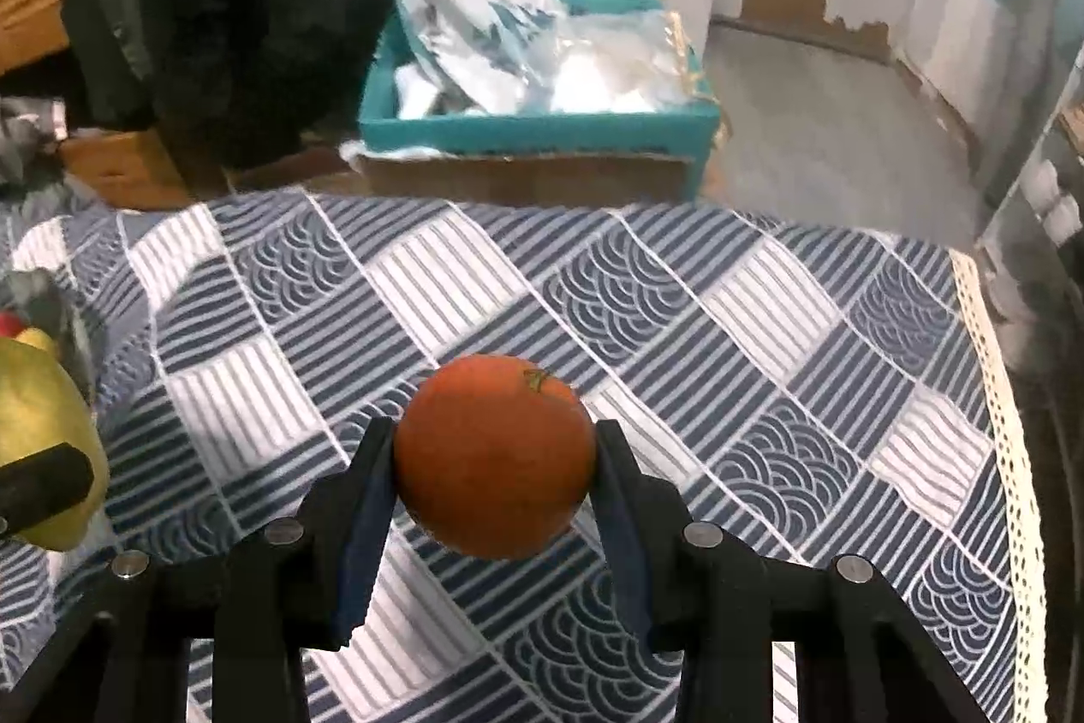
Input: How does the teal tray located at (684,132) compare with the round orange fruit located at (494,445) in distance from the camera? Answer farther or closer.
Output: farther
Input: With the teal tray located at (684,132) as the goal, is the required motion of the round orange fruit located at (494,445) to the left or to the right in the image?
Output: right
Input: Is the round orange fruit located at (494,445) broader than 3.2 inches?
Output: no
